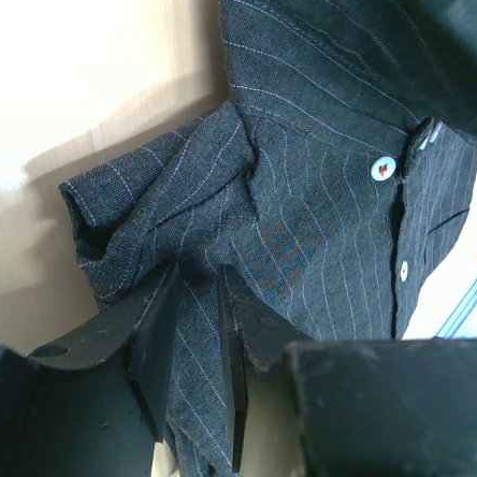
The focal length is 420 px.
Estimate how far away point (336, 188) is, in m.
0.168
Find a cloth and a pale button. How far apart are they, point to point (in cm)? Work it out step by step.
Cloth: pixel (263, 187), depth ≈ 14.0 cm
Pale button: pixel (385, 165), depth ≈ 18.0 cm
Gap across the image ≈ 5.8 cm
Depth gap = 18.0 − 14.0 = 4.0 cm
Straight-line distance = √(gap across the image² + depth gap²) = √(5.8² + 4.0²) = 7.0 cm
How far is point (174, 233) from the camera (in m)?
0.128
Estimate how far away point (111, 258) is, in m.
0.114
